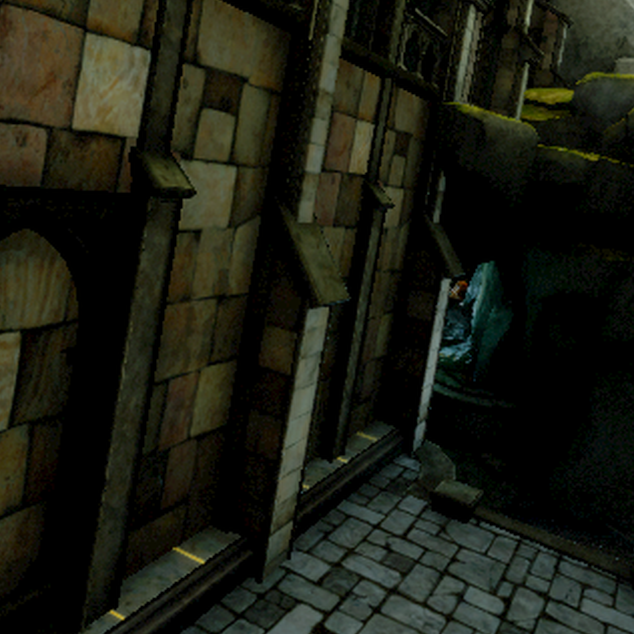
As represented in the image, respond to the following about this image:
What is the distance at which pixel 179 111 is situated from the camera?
8.12 m

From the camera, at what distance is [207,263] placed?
372 inches

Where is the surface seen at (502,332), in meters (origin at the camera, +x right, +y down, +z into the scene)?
(6.24, 0.38, 21.21)

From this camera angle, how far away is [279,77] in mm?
9584

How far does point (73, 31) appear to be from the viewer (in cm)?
659

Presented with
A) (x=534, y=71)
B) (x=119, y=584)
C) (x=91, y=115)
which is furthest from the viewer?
(x=534, y=71)

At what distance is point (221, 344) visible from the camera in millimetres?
10283

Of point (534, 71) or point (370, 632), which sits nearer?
point (370, 632)

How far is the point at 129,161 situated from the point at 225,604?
21.8ft

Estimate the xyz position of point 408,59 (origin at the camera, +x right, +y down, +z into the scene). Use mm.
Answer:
(3139, -8998, 20854)

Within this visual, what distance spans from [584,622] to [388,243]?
7982mm

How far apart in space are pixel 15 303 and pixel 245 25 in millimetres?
4642

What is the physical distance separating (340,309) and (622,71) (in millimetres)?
18433

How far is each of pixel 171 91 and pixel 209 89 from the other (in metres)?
0.71

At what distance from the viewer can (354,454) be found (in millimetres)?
14542

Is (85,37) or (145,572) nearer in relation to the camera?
(85,37)

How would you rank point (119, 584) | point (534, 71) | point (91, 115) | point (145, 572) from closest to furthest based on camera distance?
1. point (91, 115)
2. point (119, 584)
3. point (145, 572)
4. point (534, 71)

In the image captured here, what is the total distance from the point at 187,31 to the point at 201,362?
4.70 m

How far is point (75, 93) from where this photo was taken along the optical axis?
6.85m

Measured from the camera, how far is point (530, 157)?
1575 centimetres

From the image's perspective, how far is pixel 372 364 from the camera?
15.5 metres

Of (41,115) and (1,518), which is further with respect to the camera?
(1,518)

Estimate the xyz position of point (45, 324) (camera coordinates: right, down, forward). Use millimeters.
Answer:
(-2872, -26, 7506)
